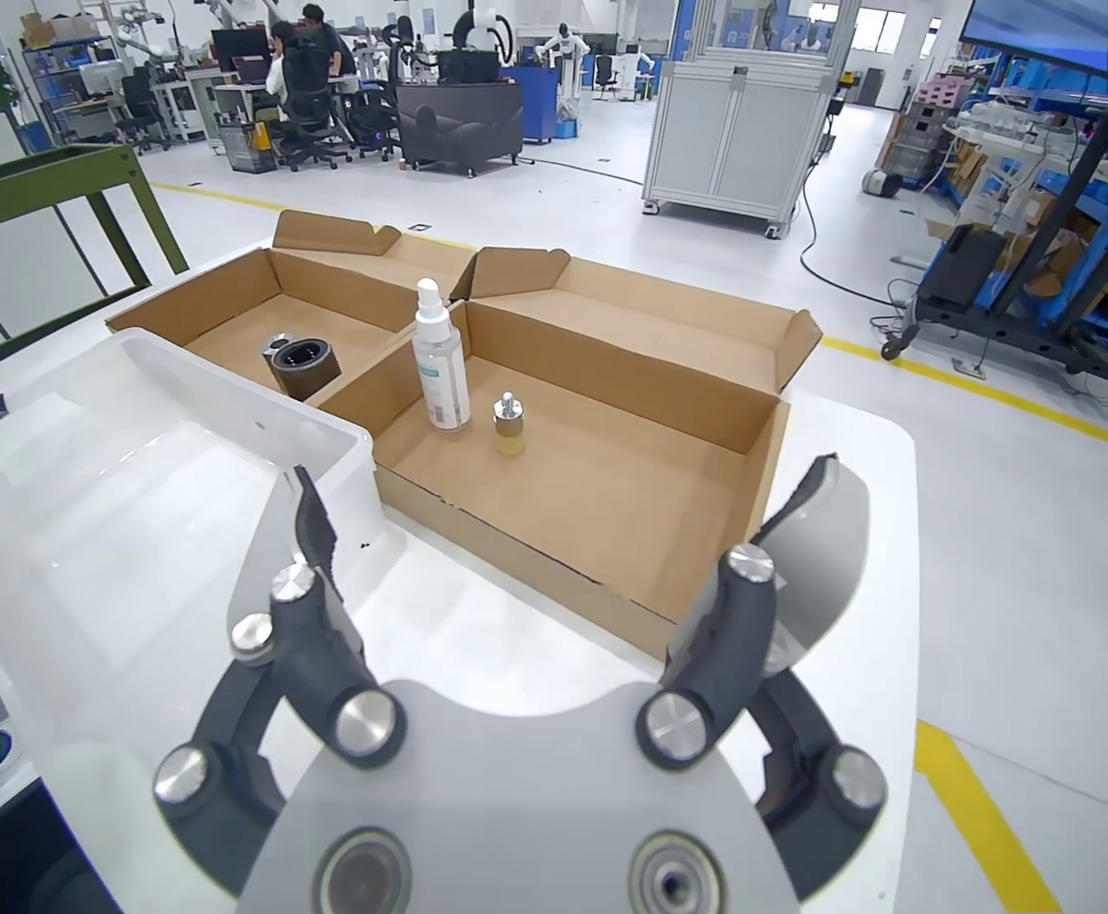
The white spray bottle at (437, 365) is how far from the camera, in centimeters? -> 34.0 centimeters
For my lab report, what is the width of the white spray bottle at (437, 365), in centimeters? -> 3.8 centimeters
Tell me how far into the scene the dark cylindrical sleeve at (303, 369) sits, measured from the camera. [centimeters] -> 35.4 centimeters
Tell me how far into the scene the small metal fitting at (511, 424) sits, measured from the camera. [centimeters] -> 34.9 centimeters
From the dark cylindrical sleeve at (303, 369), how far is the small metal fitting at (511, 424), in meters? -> 0.184 meters
